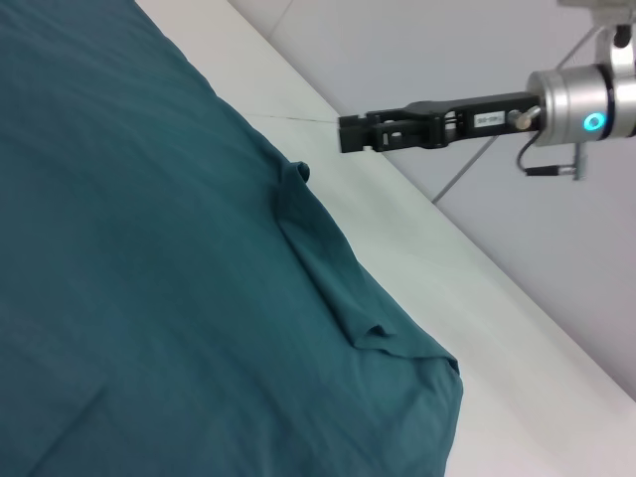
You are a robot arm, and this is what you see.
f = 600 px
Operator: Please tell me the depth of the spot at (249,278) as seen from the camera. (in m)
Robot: 0.437 m
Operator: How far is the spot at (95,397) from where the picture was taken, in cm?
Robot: 28.5 cm
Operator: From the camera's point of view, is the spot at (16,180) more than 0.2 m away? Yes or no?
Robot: yes
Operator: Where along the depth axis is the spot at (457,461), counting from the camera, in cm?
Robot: 43.3 cm
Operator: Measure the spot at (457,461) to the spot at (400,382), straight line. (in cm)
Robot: 6.7 cm
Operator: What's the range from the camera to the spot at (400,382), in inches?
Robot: 18.0 in
